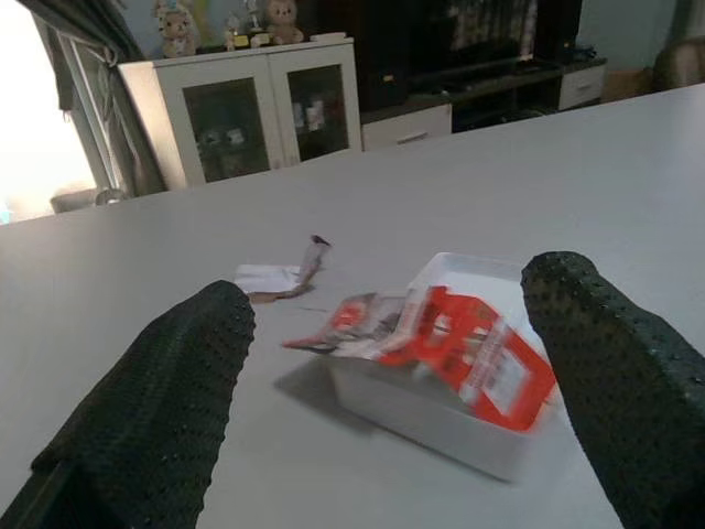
Between the red label at (452, 358) and the spot at (66, 315), which is further from where the shot was taken? Format: JSON Answer: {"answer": "spot at (66, 315)"}
Distance from the red label at (452, 358) to the small white scrap at (269, 278), in meters? Format: JSON Answer: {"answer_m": 0.208}
Is the distance from the camera to the spot at (54, 36) greater than the distance to the small white scrap at (269, 278)? Format: JSON Answer: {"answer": true}
